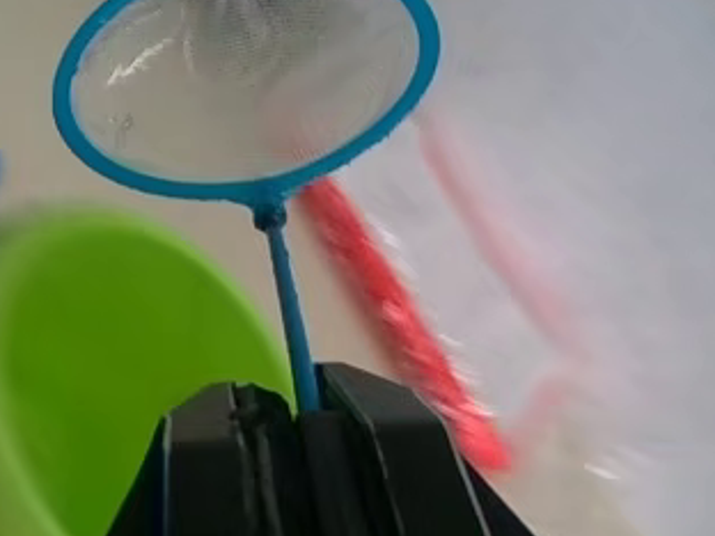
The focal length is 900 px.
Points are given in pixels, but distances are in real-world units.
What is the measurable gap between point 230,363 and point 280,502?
0.567ft

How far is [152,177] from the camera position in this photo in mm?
172

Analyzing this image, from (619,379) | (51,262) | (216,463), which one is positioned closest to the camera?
(216,463)

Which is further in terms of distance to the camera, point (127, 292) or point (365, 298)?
point (365, 298)

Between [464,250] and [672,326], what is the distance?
191 mm

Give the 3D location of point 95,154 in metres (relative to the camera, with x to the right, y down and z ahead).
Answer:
(-0.052, -0.022, 0.175)

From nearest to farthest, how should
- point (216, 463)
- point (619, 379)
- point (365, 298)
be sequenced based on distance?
point (216, 463)
point (365, 298)
point (619, 379)

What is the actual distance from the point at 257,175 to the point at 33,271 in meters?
0.063

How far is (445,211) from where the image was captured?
58.8 cm

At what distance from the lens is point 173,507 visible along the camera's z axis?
6.4 centimetres

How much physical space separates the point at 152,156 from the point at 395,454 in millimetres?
117

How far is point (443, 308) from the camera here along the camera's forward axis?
1.859 feet

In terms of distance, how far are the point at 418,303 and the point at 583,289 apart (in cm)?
19.7

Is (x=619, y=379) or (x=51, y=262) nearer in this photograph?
(x=51, y=262)

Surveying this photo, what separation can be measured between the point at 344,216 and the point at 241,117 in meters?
0.352

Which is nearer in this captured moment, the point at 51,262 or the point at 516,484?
the point at 51,262

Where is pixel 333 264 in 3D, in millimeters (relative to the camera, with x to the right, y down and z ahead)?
(-14, -2, 505)

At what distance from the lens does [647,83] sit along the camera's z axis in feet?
2.109

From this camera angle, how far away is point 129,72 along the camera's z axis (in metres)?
0.184

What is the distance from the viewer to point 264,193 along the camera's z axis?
6.77 inches

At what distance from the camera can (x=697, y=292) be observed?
0.677 metres

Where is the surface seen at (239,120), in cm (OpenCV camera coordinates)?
(-2.3, -2.9, 17.9)

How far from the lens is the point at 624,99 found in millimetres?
650
